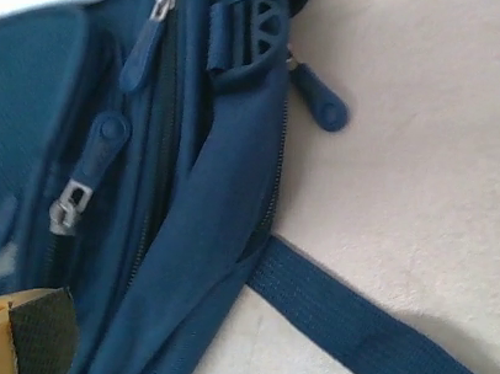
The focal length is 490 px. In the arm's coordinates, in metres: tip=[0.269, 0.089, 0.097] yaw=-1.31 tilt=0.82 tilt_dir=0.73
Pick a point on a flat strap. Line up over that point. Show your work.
Flat strap: pixel (372, 331)
Spot straight below the gripper: (417, 290)
Gap right in the picture ≈ -0.016 m
Gap up in the picture ≈ -0.014 m
Picture right, in the arm's axes = (cos(yaw), sin(yaw)) = (cos(-1.31), sin(-1.31)) = (0.258, -0.966)
Picture up, in the arm's axes = (-sin(yaw), cos(yaw)) = (0.966, 0.258)
Move = gap right × picture right + gap up × picture up = -0.016 × (0.258, -0.966) + (-0.014) × (0.966, 0.258) = (-0.018, 0.012) m
Target = tip + move = (0.269, 0.089) + (-0.018, 0.012) = (0.251, 0.101) m
Distance to move = √((-0.018)² + 0.012²) = 0.022 m
Already lined up (within 0.02 m)? 0.022 ≥ 0.02, so no
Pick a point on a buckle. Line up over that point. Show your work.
Buckle: pixel (250, 32)
Spot straight below the gripper: (417, 290)
Gap right in the picture ≈ -0.045 m
Gap up in the picture ≈ 0.088 m
Picture right, in the arm's axes = (cos(yaw), sin(yaw)) = (cos(-1.31), sin(-1.31)) = (0.258, -0.966)
Picture up, in the arm's axes = (-sin(yaw), cos(yaw)) = (0.966, 0.258)
Move = gap right × picture right + gap up × picture up = -0.045 × (0.258, -0.966) + 0.088 × (0.966, 0.258) = (0.073, 0.066) m
Target = tip + move = (0.269, 0.089) + (0.073, 0.066) = (0.342, 0.155) m
Distance to move = √(0.073² + 0.066²) = 0.098 m
Already lined up (within 0.02 m)? 0.098 ≥ 0.02, so no
